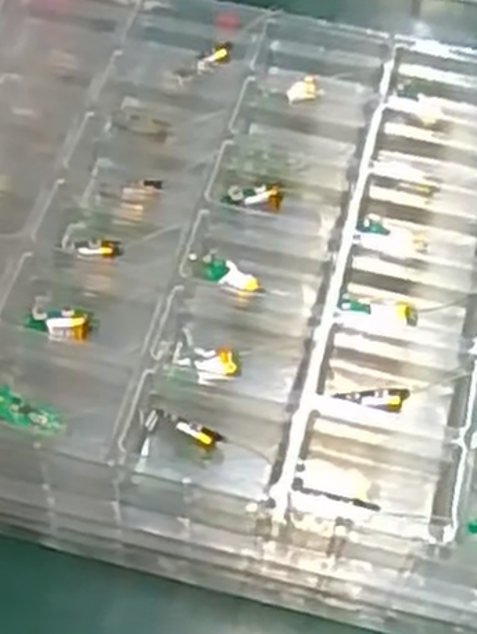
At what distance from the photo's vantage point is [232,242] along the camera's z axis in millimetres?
403

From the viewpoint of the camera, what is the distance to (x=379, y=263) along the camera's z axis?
398mm

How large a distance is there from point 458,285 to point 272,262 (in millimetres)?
73

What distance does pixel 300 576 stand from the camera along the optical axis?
34.4 cm

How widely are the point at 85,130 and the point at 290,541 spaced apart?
0.631 feet

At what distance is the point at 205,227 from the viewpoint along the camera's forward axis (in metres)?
0.397

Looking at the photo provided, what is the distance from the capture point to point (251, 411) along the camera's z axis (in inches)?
14.00

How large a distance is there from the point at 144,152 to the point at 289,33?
0.286 feet

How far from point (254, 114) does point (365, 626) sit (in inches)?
8.66

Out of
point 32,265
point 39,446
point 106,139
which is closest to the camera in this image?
point 39,446

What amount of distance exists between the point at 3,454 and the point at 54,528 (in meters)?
0.035

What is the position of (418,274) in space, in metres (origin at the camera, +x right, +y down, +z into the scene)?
(0.069, -0.016, 0.395)

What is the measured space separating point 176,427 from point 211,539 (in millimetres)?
41

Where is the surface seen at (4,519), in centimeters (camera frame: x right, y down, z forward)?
(-8.5, 7.4, 36.2)

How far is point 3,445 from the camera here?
1.115 ft

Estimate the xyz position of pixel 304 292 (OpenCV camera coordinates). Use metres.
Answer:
(0.026, -0.009, 0.403)

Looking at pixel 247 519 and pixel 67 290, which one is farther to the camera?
pixel 67 290

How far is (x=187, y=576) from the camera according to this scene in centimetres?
36.6

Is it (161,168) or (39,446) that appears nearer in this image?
(39,446)

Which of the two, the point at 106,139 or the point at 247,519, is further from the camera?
the point at 106,139

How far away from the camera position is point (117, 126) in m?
0.434

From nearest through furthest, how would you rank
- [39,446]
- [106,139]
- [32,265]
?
1. [39,446]
2. [32,265]
3. [106,139]

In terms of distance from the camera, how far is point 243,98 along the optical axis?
446 mm
